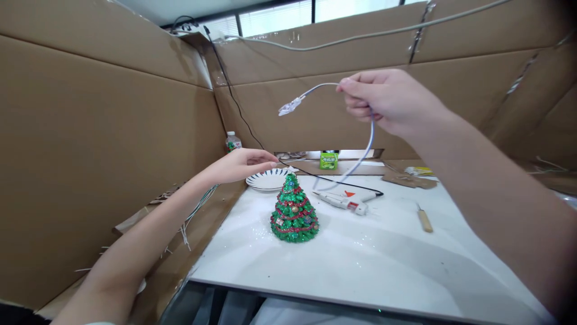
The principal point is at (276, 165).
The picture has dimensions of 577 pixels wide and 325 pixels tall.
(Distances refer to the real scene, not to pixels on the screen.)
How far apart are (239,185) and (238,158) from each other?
0.976 feet

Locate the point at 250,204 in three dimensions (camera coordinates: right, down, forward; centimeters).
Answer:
(-7.2, 14.7, 40.1)

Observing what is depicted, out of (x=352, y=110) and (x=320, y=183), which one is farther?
(x=320, y=183)

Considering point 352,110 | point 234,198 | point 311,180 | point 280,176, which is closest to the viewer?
point 352,110

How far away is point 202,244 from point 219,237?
3.2 cm

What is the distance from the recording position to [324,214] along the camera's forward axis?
33.6 cm

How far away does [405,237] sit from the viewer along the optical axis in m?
0.261

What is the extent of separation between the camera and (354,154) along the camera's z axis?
688mm

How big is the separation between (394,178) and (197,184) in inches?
22.12

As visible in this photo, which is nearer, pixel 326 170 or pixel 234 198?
pixel 234 198

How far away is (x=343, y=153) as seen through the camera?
0.688 metres

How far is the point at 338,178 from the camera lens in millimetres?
499

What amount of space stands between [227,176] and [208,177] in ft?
0.085

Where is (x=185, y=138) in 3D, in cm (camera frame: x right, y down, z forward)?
(-30.3, -11.9, 47.7)

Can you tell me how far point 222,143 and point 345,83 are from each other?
57.3 cm

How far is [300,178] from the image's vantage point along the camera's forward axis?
1.710 feet

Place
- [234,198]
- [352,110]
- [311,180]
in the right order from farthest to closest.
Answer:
[311,180]
[234,198]
[352,110]

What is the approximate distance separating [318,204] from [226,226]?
0.238 m

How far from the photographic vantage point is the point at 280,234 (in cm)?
27.6

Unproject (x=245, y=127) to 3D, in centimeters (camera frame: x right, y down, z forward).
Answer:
(-13.9, -22.7, 64.8)

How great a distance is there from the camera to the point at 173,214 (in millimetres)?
203

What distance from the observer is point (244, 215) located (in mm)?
360
